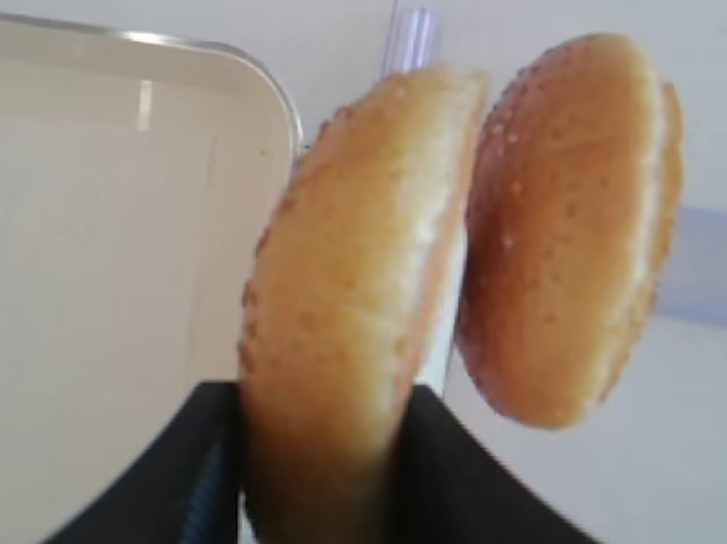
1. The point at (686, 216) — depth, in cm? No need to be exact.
The depth is 24 centimetres.
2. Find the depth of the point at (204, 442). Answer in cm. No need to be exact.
Depth: 10 centimetres.
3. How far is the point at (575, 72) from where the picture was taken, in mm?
171 millimetres or so.
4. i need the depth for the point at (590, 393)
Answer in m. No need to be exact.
Depth: 0.17 metres.
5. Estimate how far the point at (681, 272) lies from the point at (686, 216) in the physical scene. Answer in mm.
Just about 17 millimetres.
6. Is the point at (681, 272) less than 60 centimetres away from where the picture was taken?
yes
